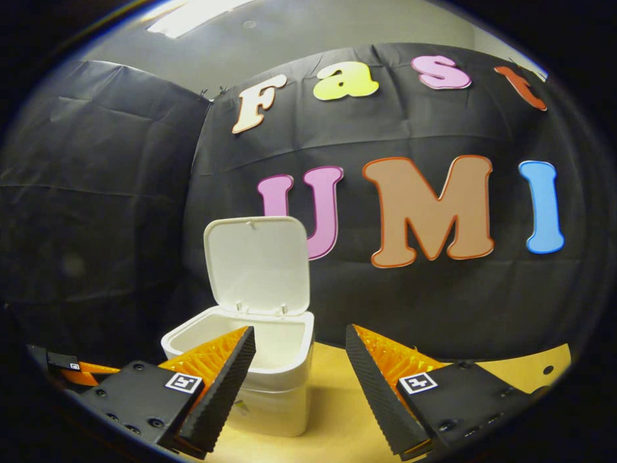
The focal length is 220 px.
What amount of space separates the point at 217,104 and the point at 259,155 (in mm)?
612

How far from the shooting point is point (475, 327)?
38.8cm

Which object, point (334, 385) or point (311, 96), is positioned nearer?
point (334, 385)

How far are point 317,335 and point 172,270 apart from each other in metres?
0.773

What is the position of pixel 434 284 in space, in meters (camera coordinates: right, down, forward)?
(0.318, 0.139, 0.464)

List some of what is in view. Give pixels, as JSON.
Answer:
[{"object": "pale ceiling", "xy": [305, 26]}]

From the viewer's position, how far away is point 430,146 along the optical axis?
0.470m

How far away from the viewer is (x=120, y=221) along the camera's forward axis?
772 mm

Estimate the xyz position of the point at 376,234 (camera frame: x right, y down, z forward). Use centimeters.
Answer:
(17.9, 0.5, 55.3)

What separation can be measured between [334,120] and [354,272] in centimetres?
54.1

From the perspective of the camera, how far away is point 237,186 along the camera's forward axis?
79.3cm

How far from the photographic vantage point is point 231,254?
34.6cm

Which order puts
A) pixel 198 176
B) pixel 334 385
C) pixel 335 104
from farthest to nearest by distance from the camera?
pixel 198 176, pixel 335 104, pixel 334 385

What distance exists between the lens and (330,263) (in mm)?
619

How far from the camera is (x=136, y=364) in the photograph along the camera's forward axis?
0.184ft

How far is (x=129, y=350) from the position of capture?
0.685 metres

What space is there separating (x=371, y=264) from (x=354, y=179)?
26.8 centimetres

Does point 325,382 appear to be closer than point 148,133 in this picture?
Yes
